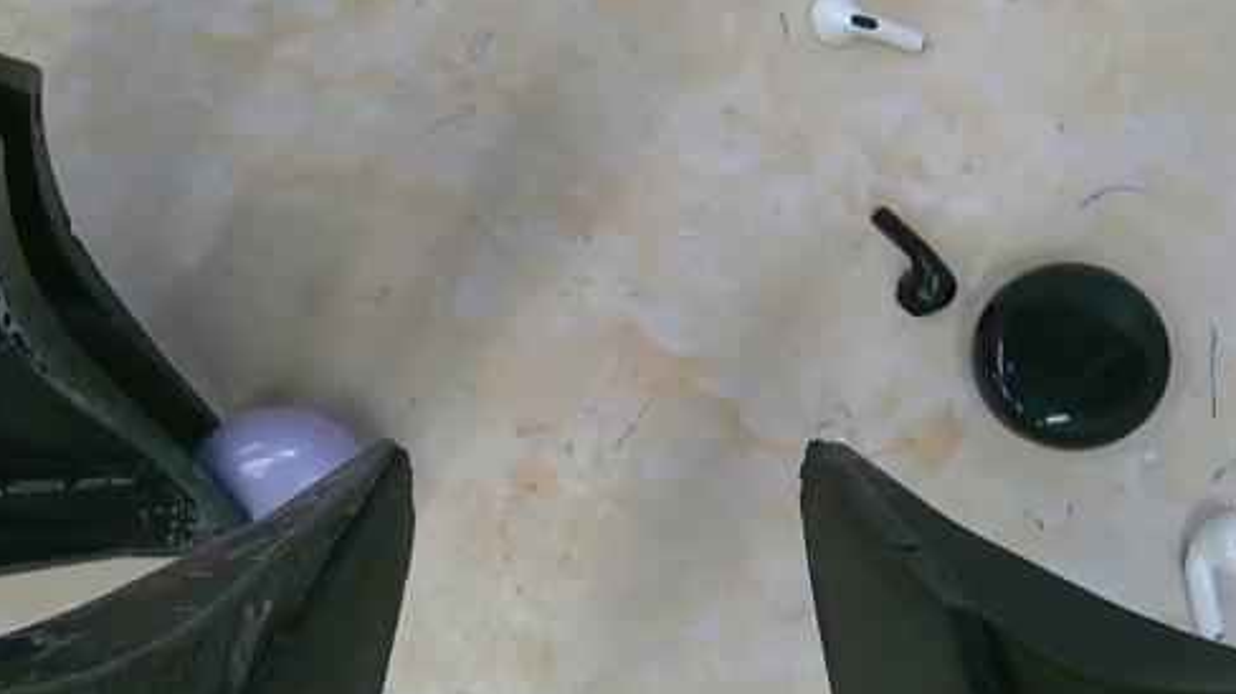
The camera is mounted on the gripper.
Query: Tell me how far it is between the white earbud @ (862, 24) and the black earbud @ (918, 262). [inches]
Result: 2.7 in.
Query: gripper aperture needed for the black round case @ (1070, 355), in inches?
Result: 1.9 in.
